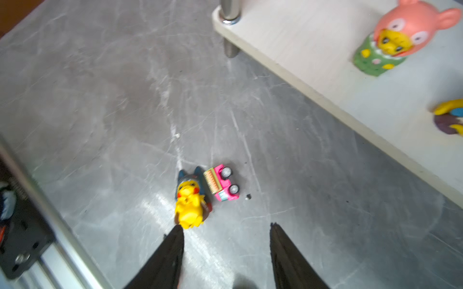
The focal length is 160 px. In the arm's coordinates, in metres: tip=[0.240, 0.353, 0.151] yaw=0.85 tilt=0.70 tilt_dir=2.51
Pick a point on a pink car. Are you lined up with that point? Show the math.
Pink car: at (225, 191)
Spot straight below the gripper: (232, 201)
Error right in the picture ~ -0.007 m
Error up in the picture ~ 0.015 m
Picture right, in the arm's axes = (cos(yaw), sin(yaw)) = (cos(0.85), sin(0.85)) = (0.660, 0.751)
Picture up, in the arm's axes = (-sin(yaw), cos(yaw)) = (-0.751, 0.660)
Move = error right * picture right + error up * picture up = -0.007 * (0.660, 0.751) + 0.015 * (-0.751, 0.660) = (-0.016, 0.005) m
New position = tip + move = (0.240, 0.353) + (-0.016, 0.005) = (0.224, 0.358) m
Distance to move = sqrt((-0.016)**2 + 0.005**2) = 0.017 m
Lined up (within 0.02 m)? 0.017 < 0.02, so yes
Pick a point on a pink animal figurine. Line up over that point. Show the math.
Pink animal figurine: at (405, 29)
Spot straight below the gripper: (232, 201)
Error right in the picture ~ 0.149 m
Error up in the picture ~ 0.139 m
Picture right, in the arm's axes = (cos(yaw), sin(yaw)) = (cos(0.85), sin(0.85)) = (0.660, 0.751)
Picture up, in the arm's axes = (-sin(yaw), cos(yaw)) = (-0.751, 0.660)
Move = error right * picture right + error up * picture up = 0.149 * (0.660, 0.751) + 0.139 * (-0.751, 0.660) = (-0.006, 0.204) m
New position = tip + move = (0.240, 0.353) + (-0.006, 0.204) = (0.234, 0.557) m
Distance to move = sqrt((-0.006)**2 + 0.204**2) = 0.204 m
Lined up before the move (within 0.02 m)? 0.204 >= 0.02, so no
